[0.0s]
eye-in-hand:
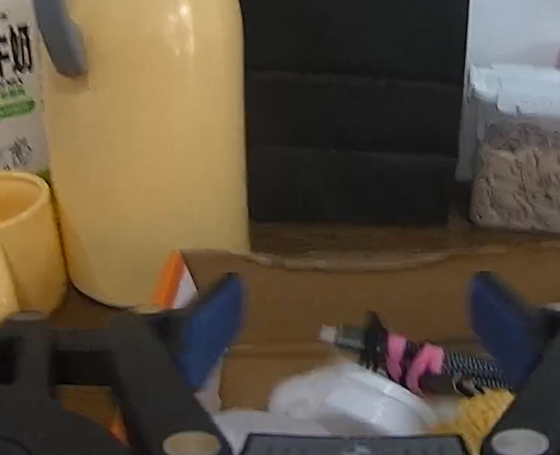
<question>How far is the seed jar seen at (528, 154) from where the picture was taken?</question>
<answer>42.1cm</answer>
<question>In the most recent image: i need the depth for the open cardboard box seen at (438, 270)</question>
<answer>29.7cm</answer>
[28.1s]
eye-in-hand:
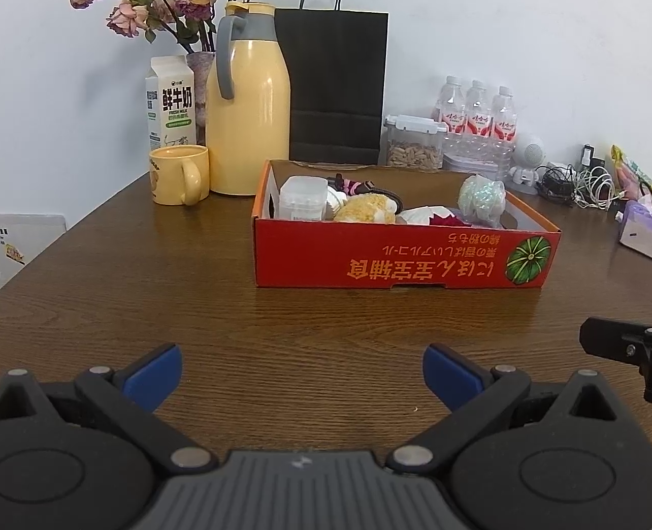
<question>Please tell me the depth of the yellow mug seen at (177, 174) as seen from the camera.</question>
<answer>51.0cm</answer>
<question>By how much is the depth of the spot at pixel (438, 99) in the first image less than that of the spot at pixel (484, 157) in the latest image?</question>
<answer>32.1cm</answer>
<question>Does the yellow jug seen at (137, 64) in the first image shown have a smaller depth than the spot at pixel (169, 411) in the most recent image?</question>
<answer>Nope</answer>
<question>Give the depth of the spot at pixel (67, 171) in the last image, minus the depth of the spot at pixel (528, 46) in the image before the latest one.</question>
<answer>30.0cm</answer>
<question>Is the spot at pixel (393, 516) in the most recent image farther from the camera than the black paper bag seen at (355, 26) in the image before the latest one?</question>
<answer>Nope</answer>
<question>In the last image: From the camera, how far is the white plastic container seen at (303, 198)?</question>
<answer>35.9cm</answer>
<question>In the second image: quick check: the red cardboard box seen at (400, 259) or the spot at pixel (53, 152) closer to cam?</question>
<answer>The red cardboard box seen at (400, 259)</answer>
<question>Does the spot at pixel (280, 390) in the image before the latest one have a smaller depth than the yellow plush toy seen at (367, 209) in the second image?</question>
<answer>Yep</answer>
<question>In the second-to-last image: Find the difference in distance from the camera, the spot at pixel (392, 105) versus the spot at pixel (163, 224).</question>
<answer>8.9cm</answer>
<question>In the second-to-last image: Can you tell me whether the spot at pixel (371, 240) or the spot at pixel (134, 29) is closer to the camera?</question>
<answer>The spot at pixel (134, 29)</answer>
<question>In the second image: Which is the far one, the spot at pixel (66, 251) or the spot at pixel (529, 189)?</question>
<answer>The spot at pixel (529, 189)</answer>
